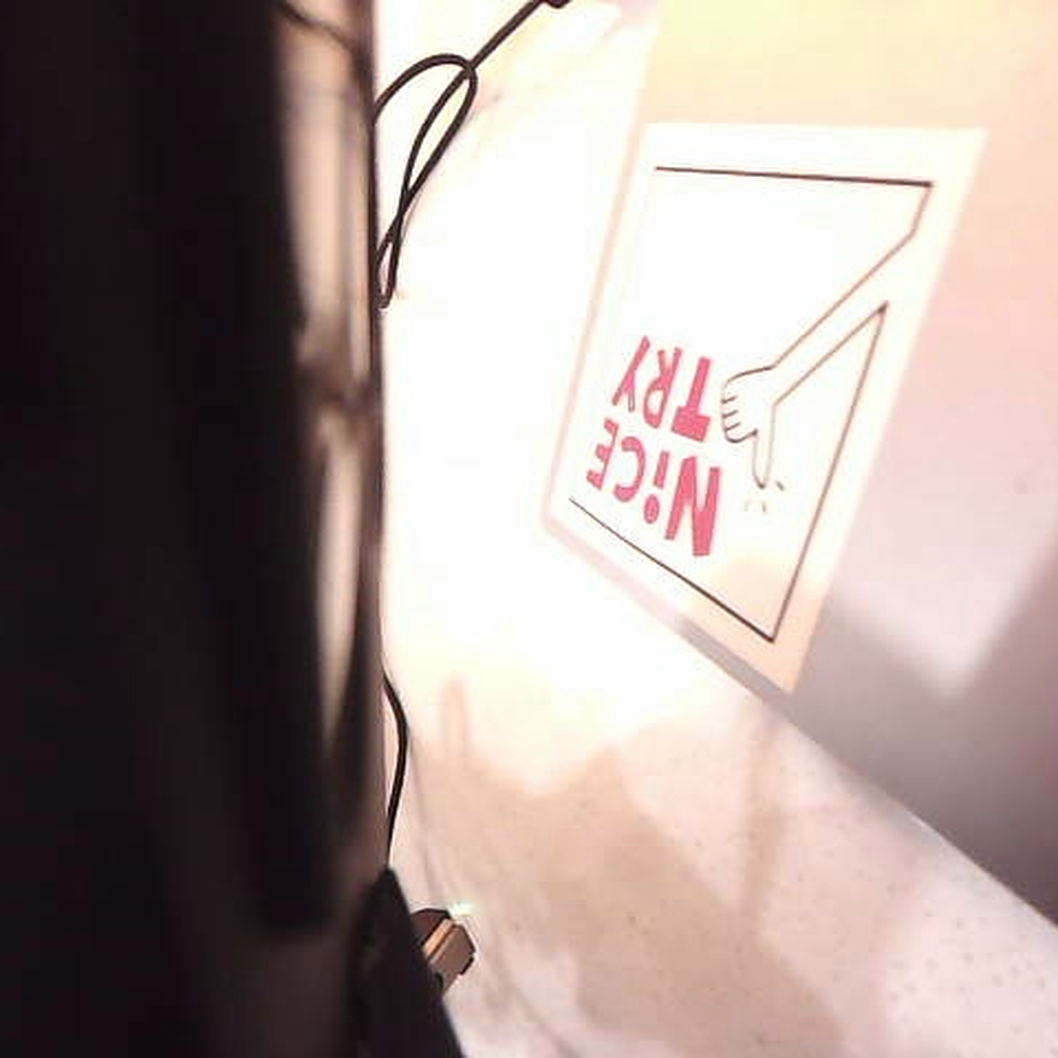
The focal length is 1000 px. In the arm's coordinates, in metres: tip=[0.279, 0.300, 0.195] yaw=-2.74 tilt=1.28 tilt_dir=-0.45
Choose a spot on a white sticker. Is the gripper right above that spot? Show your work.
White sticker: at (774, 258)
Where the gripper would land: (1001, 894)
Gap right in the picture ~ -0.026 m
Gap up in the picture ~ 0.105 m
Picture right, in the arm's axes = (cos(yaw), sin(yaw)) = (cos(-2.74), sin(-2.74)) = (-0.920, -0.391)
Picture up, in the arm's axes = (-sin(yaw), cos(yaw)) = (0.391, -0.920)
Move = gap right * picture right + gap up * picture up = -0.026 * (-0.920, -0.391) + 0.105 * (0.391, -0.920) = (0.065, -0.086) m
New position = tip + move = (0.279, 0.300) + (0.065, -0.086) = (0.344, 0.214) m
Distance to move = sqrt(0.065**2 + (-0.086)**2) = 0.108 m
Lined up (within 0.02 m)? 0.108 >= 0.02, so no
